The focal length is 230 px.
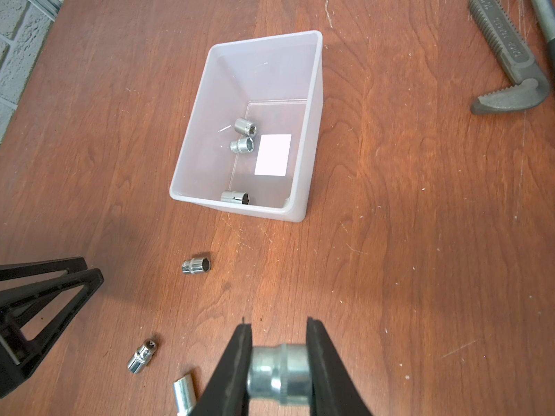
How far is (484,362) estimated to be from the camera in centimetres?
16.3

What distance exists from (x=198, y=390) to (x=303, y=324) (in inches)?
4.62

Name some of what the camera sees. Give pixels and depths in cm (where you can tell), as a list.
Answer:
- pipe wrench (510, 72): 19.1 cm
- pale storage box (313, 126)
- chrome socket (279, 374): 6.9 cm

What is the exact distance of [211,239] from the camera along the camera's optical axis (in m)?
0.259

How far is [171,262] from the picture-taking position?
0.269m

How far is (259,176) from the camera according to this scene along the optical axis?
0.829 ft

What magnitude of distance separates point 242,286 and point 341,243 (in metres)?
0.103

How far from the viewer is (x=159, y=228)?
0.288m

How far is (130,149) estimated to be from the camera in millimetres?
347

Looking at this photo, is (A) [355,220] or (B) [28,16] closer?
(A) [355,220]

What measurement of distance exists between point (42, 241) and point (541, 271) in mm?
576

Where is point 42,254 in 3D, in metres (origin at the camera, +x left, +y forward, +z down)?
(0.347, 0.350, 0.065)

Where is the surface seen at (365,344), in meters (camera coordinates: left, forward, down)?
(-0.070, 0.187, 0.102)

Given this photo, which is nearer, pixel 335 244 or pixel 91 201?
pixel 335 244

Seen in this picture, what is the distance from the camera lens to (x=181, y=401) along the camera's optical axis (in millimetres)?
209

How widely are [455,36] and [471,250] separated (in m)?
0.195

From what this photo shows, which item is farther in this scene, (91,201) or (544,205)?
(91,201)

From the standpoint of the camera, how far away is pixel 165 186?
0.994 feet
